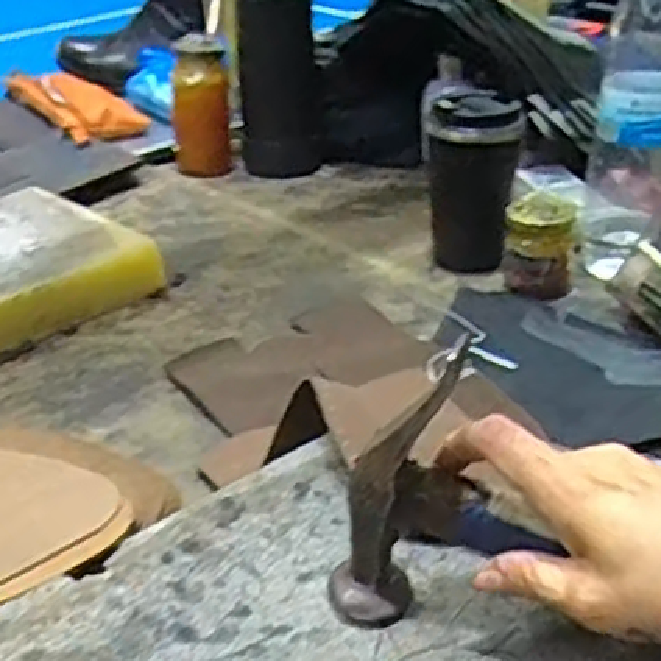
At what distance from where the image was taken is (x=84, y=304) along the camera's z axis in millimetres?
834

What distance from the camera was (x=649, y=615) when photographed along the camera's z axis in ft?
1.014

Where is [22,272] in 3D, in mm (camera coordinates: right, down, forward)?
(-263, -49, 830)

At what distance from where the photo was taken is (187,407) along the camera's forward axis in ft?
2.305

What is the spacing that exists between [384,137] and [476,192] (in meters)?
0.342

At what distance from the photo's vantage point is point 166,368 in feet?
2.448

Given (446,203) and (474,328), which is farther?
(446,203)

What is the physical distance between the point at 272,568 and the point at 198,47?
2.523 feet

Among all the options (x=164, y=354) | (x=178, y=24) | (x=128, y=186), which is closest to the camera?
(x=164, y=354)

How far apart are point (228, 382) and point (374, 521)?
366mm

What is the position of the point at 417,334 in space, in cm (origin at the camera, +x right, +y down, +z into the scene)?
(7.3, 0.3, 79.4)

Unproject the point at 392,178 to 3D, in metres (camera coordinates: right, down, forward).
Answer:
(0.072, -0.176, 1.114)

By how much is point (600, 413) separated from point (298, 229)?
0.437 m

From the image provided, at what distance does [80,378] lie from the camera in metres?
0.753

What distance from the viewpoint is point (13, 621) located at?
15.92 inches

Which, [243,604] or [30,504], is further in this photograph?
[30,504]

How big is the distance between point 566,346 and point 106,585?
16.66 inches

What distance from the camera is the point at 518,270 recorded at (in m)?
0.825

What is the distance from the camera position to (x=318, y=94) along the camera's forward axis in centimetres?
112.9

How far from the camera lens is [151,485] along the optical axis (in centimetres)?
57.2

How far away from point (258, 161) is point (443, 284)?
0.408m

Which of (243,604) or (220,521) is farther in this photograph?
(220,521)

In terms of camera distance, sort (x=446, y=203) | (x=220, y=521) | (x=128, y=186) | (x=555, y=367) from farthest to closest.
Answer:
(x=128, y=186) → (x=446, y=203) → (x=555, y=367) → (x=220, y=521)
